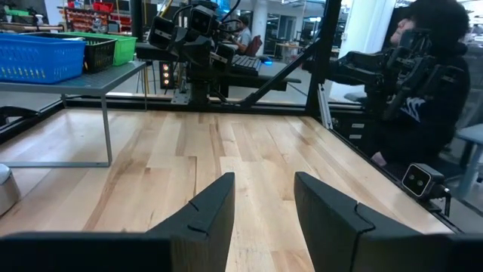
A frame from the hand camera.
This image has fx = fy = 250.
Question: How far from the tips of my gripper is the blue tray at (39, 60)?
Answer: 39.7 centimetres

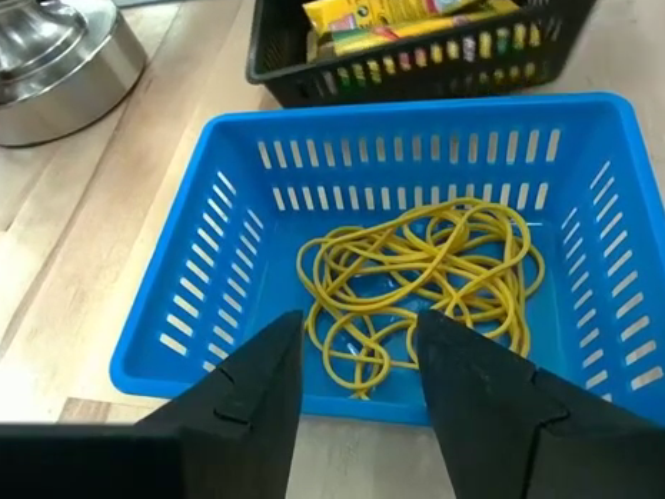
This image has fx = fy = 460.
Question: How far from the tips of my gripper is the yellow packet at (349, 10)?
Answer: 18.7 centimetres

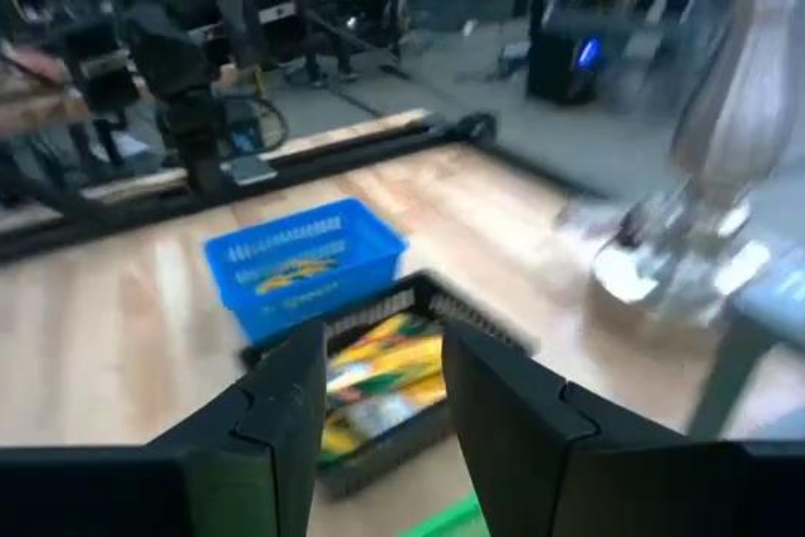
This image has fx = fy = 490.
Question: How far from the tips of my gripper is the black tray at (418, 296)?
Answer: 25.9 centimetres

